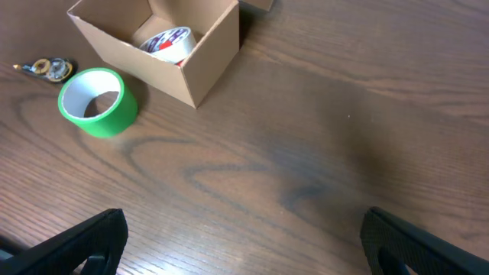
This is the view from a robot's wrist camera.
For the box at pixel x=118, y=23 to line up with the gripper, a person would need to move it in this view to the right.
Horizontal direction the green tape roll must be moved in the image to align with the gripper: right.
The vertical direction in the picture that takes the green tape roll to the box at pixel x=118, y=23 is up.
